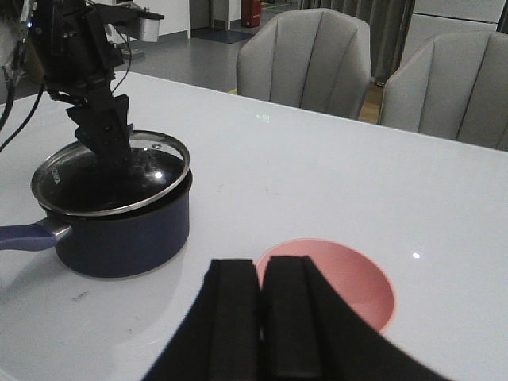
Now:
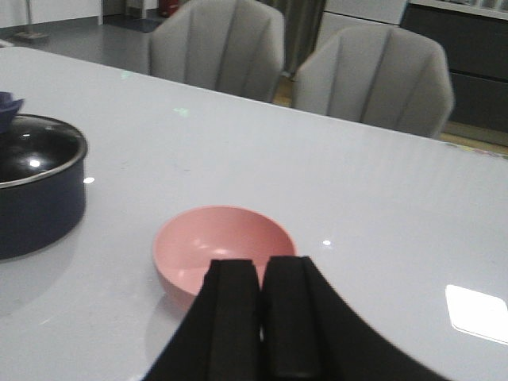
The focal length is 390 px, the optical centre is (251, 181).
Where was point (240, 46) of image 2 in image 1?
[325, 59]
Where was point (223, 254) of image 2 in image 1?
hidden
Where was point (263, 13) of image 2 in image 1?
[348, 25]
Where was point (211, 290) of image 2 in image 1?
on the gripper
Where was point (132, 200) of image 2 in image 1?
[228, 224]
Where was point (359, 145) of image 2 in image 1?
[456, 166]
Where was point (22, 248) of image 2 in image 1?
[138, 268]
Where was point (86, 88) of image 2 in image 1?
[184, 111]
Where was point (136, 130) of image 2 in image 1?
[228, 152]
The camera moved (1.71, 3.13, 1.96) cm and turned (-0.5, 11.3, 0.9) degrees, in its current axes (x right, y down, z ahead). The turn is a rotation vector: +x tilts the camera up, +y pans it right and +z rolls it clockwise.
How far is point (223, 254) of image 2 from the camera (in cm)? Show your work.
In image 1: hidden, so can't triangulate
Estimated depth ~ 41.6 cm
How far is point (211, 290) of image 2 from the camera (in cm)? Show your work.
In image 1: it moves with the camera, so can't triangulate
Estimated depth ~ 9.2 cm
